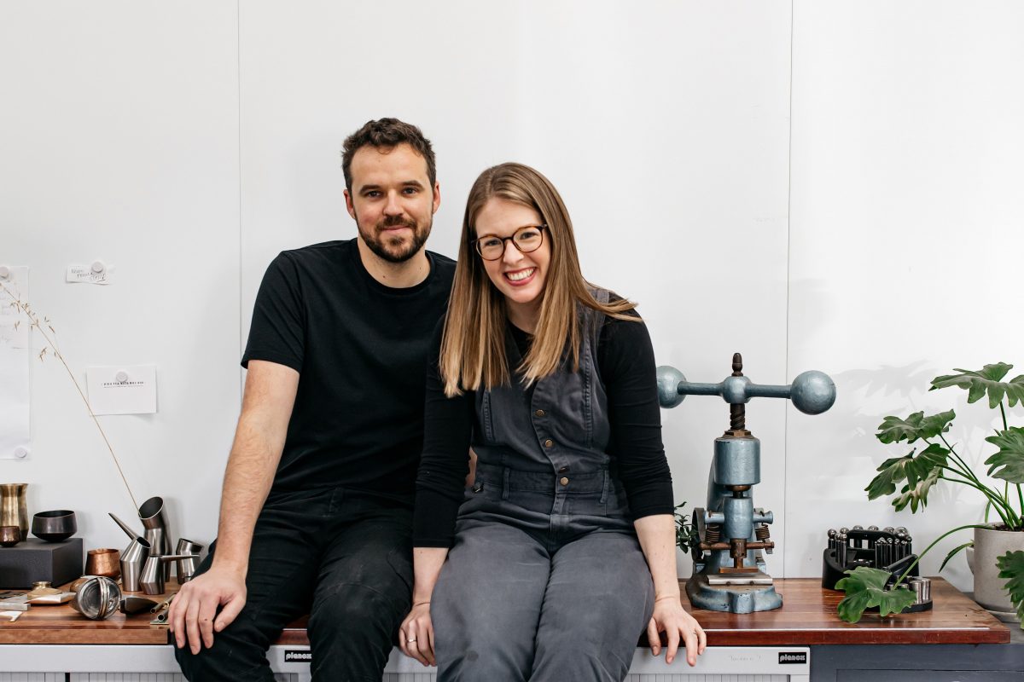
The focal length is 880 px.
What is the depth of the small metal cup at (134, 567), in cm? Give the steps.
Endpoints: (139, 536), (125, 591)
Physical size ≈ 12.4 cm
Size in the image = √((139 - 125)² + (591 - 536)²) = 57 px
Depth = focal length · physical size / size in the image = 880 · 12.4 / 57 = 191.4 cm
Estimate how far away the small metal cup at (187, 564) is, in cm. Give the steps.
Endpoints: (190, 539), (180, 585)
Physical size ≈ 10.4 cm
Size in the image = √((190 - 180)² + (585 - 539)²) = 47 px
Depth = focal length · physical size / size in the image = 880 · 10.4 / 47 = 194.7 cm
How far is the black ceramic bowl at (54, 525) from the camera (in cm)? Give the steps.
Endpoints: (30, 525), (77, 525)
Physical size ≈ 10.5 cm
Size in the image = 77 - 30 = 47 px
Depth = focal length · physical size / size in the image = 880 · 10.5 / 47 = 196.6 cm
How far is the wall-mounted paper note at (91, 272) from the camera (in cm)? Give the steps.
Endpoints: (65, 271), (111, 273)
Physical size ≈ 10.9 cm
Size in the image = √((111 - 65)² + (273 - 271)²) = 46 px
Depth = focal length · physical size / size in the image = 880 · 10.9 / 46 = 208.5 cm
